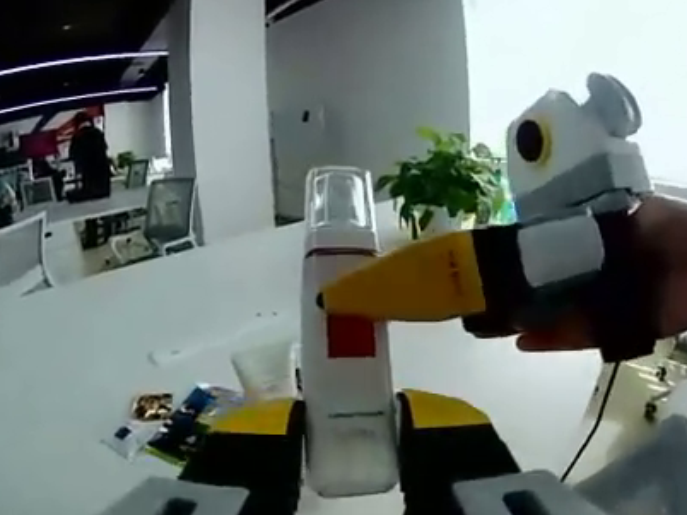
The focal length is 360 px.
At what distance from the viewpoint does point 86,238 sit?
3.590m

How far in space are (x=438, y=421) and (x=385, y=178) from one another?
1058 mm

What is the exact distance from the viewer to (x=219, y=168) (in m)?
2.817

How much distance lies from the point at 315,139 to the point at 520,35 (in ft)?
7.103

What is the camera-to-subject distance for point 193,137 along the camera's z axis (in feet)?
8.517

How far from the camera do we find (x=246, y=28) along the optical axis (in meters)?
2.593

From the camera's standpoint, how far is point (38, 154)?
11.027 ft

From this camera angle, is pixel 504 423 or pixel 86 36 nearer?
pixel 504 423

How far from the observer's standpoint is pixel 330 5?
2.897 metres

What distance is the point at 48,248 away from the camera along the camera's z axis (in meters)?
1.690

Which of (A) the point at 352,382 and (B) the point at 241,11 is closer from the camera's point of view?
(A) the point at 352,382

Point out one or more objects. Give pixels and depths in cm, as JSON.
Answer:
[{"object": "small white jar", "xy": [260, 370], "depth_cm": 30.1}, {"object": "white bottle", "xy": [347, 373], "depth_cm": 10.6}, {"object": "potted plant", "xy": [440, 182], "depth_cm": 100.2}, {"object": "long white table", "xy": [81, 358], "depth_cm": 54.5}]

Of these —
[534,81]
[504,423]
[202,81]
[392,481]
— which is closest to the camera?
[392,481]

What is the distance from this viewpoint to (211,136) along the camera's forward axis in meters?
2.692

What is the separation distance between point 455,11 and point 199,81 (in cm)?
208.3

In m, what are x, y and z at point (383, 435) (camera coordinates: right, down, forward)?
(0.012, 0.054, 0.099)

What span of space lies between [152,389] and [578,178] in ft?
1.959

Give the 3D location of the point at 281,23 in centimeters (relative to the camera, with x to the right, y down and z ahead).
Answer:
(-71.8, -264.5, 343.6)
